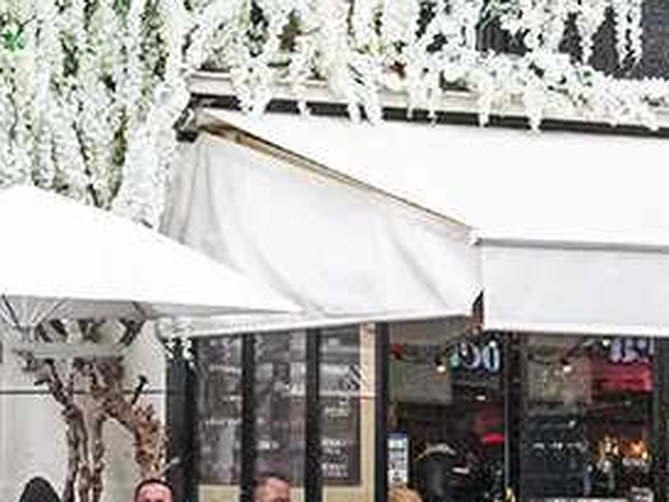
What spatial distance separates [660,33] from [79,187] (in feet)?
10.8

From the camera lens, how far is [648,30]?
1470 centimetres

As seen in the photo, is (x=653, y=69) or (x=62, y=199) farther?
(x=653, y=69)

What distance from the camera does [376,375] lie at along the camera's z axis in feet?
38.5

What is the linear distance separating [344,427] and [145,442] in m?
1.32

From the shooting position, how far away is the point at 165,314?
1270cm

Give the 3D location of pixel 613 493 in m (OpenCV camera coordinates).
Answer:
(1.58, 1.38, 15.87)

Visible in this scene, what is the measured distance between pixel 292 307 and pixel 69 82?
97.4 inches

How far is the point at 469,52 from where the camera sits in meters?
14.2

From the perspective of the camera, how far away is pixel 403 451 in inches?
610

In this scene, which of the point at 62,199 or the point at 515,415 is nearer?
the point at 62,199

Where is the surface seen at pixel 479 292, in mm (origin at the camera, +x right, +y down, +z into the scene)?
(564, 163, 10910)

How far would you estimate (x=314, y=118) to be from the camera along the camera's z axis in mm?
13850

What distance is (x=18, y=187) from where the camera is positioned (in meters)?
12.5

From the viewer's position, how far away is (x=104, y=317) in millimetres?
13076

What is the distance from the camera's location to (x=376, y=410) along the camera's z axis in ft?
37.4

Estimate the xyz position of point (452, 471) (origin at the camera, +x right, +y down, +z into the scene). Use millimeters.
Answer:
(654, 1228, 15545)

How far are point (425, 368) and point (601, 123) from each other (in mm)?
1822

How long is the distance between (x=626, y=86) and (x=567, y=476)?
255 cm

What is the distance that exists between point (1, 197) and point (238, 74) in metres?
2.08
